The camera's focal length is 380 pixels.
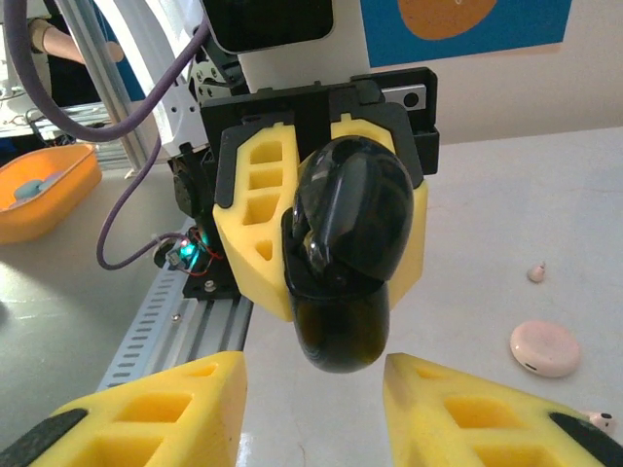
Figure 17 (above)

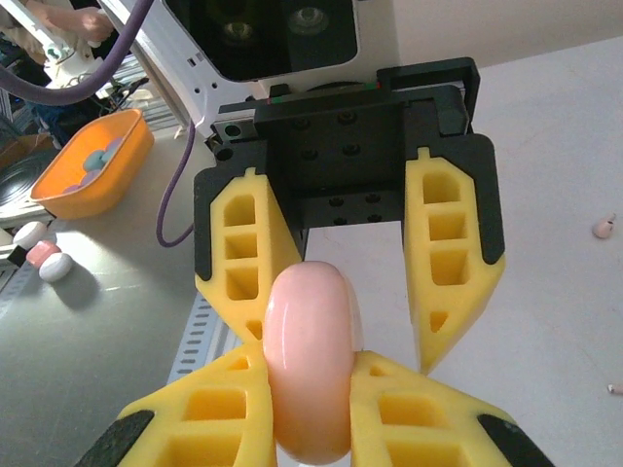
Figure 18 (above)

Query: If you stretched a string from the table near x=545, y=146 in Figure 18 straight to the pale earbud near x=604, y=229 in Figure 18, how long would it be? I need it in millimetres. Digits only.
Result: 138
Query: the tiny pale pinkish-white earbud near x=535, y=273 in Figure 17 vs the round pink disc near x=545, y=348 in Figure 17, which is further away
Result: tiny pale pinkish-white earbud
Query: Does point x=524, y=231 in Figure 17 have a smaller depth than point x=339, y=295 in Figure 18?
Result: Nope
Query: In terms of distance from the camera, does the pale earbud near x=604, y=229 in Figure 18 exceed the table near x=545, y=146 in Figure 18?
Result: Nope
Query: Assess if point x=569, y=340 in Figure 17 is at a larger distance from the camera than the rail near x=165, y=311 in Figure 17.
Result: Nope
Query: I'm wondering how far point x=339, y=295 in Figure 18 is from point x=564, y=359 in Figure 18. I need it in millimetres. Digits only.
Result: 298
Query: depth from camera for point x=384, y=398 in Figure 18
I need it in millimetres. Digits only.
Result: 70
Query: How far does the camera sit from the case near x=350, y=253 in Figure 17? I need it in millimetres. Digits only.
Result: 73
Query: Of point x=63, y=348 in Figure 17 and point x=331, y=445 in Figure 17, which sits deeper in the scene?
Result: point x=63, y=348 in Figure 17
